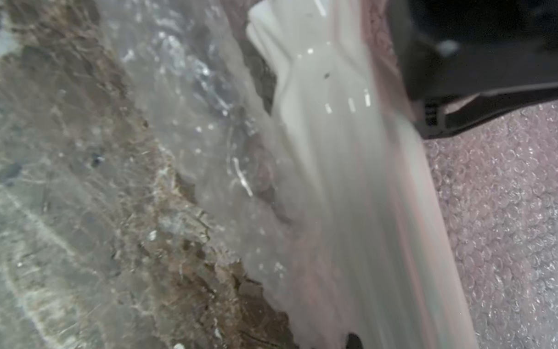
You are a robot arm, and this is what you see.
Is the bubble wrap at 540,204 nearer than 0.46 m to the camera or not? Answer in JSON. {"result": true}
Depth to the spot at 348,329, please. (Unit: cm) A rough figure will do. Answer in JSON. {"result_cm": 12}
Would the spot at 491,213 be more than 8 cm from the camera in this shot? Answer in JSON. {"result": true}
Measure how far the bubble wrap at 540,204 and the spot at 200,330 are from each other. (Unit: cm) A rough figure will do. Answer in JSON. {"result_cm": 25}
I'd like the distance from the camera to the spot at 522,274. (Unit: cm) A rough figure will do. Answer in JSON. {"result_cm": 21}
